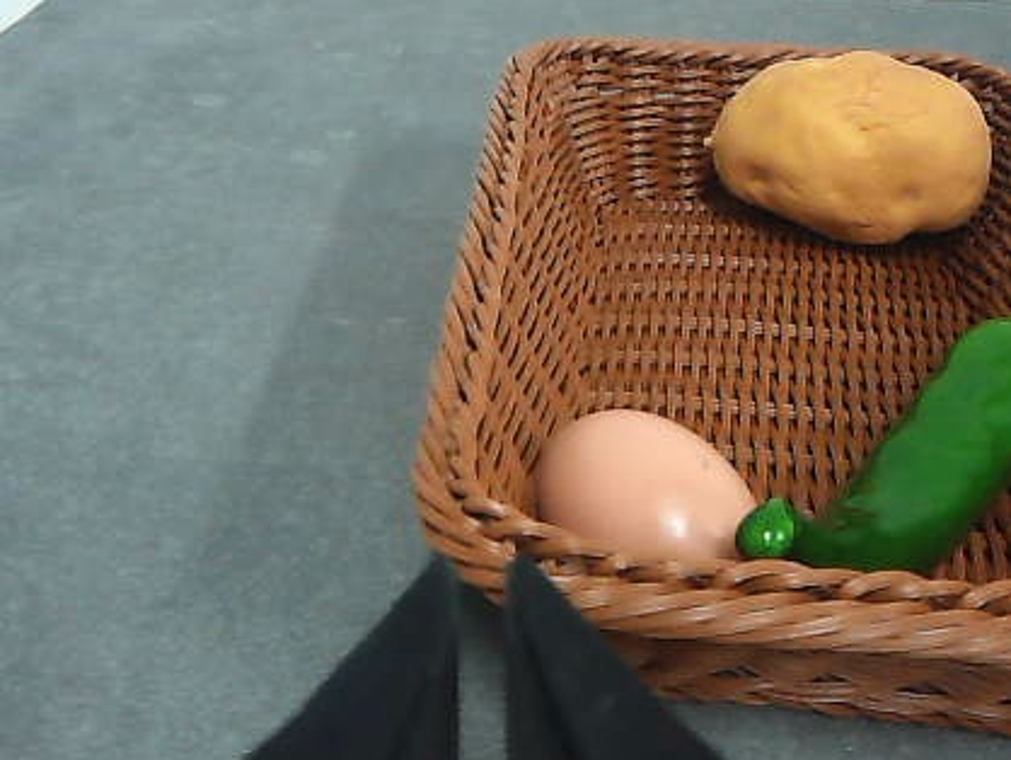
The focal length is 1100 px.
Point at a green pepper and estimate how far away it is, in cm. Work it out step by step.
Position in the image: (937, 444)
Opposite edges: (900, 419), (981, 515)
Size in pixels = √((981 − 900)² + (515 − 419)²) = 126 px
True size ≈ 3.0 cm
Depth = focal length × true size / size in pixels = 1100 × 3.0 / 126 = 26.2 cm
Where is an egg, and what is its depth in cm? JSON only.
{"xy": [644, 480], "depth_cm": 24.1}
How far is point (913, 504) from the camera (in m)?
0.25
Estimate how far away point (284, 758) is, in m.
0.08
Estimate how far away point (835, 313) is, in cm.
36.8
